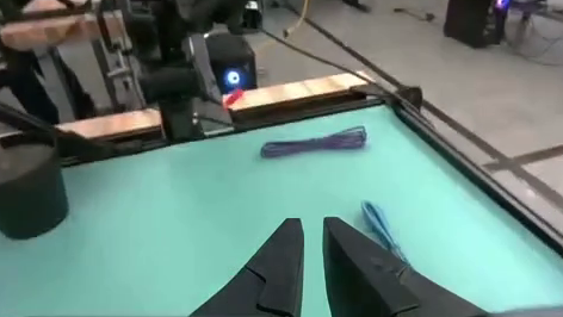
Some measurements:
point 208,142 observed depth - 64.7cm.
distance from camera to point 314,85 - 76.9cm.
point 20,229 depth (from camera) - 46.4cm.
point 51,33 z distance from camera - 141.6cm.
distance from camera to point 515,1 - 323.7cm.
point 441,235 depth (from camera) - 44.2cm.
point 468,36 camera depth - 328.6cm.
point 441,235–point 208,142 distance - 38.8cm.
